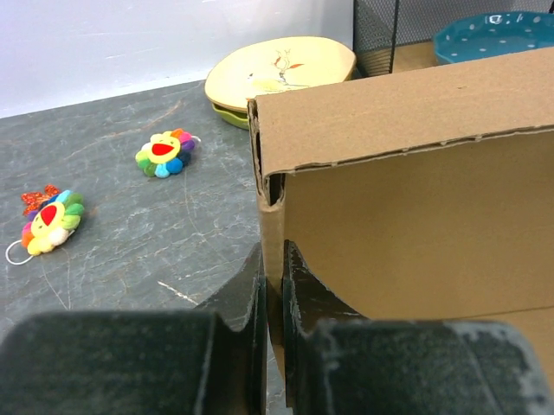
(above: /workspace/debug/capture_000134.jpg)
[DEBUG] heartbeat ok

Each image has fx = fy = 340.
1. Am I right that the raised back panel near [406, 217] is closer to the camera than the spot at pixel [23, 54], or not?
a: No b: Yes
b
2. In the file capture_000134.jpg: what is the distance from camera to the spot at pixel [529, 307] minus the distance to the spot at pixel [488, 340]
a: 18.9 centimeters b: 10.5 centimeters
a
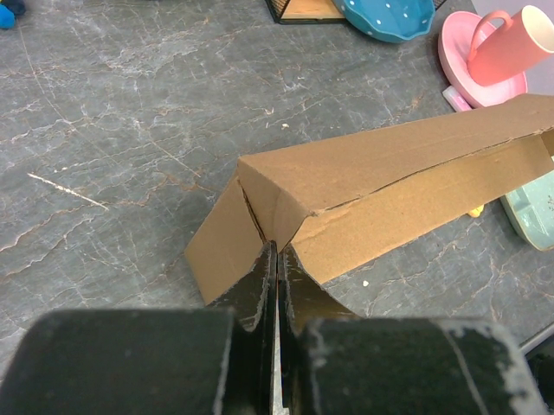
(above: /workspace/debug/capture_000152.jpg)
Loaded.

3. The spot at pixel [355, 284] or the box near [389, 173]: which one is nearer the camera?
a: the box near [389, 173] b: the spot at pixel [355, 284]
a
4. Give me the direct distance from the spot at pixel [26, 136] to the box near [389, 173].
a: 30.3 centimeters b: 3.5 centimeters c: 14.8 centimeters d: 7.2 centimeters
a
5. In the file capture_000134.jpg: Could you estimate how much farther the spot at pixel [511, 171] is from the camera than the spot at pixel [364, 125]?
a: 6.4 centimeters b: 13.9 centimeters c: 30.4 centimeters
a
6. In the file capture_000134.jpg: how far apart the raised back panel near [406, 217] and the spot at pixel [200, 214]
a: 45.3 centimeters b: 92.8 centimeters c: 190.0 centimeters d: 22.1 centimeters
d
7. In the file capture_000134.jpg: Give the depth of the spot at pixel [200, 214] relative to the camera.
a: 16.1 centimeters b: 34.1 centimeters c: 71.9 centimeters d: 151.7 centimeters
b
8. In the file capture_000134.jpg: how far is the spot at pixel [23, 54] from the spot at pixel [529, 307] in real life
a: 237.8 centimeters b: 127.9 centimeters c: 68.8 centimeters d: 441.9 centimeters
c
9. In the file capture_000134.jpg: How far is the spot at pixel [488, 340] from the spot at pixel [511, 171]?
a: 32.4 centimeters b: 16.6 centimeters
b
